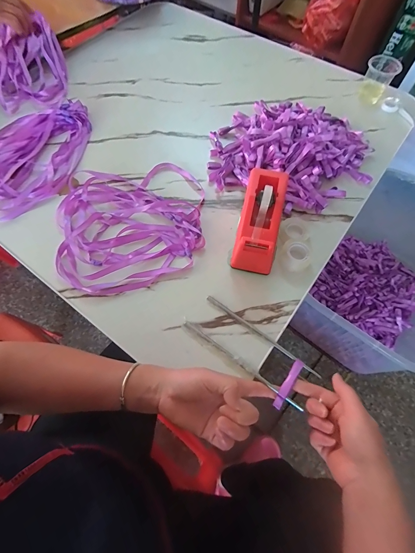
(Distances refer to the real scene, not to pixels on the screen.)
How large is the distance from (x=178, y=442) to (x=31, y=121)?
3.330 ft

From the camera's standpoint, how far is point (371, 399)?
1.010 meters

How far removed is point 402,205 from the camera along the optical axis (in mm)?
1287

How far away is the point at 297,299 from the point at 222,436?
0.212 metres

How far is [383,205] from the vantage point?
134.0cm

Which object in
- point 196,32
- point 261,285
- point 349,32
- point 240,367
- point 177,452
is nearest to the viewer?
point 240,367

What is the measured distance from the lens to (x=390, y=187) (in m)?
1.300

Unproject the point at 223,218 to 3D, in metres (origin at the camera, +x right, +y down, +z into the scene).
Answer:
(0.027, -0.100, 0.457)

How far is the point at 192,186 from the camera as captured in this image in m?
0.486

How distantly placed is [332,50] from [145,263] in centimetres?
154.2

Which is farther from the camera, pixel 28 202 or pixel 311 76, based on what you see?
pixel 311 76

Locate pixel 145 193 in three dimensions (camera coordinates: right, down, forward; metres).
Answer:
(-0.111, -0.148, 0.475)

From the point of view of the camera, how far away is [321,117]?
1.790 feet

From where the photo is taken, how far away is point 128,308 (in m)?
0.391

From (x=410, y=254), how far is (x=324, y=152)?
112.5 centimetres

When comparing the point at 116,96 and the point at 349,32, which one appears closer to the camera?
the point at 116,96

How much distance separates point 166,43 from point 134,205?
55.8 cm

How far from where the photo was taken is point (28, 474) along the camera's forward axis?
0.189 meters

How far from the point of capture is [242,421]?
0.917 feet

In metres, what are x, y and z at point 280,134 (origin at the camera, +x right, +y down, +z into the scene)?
(0.130, -0.252, 0.471)

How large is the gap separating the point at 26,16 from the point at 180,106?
409mm

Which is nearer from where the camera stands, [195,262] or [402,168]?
[195,262]

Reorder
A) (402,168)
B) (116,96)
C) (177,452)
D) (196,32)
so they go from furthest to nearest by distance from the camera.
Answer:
(402,168)
(177,452)
(196,32)
(116,96)
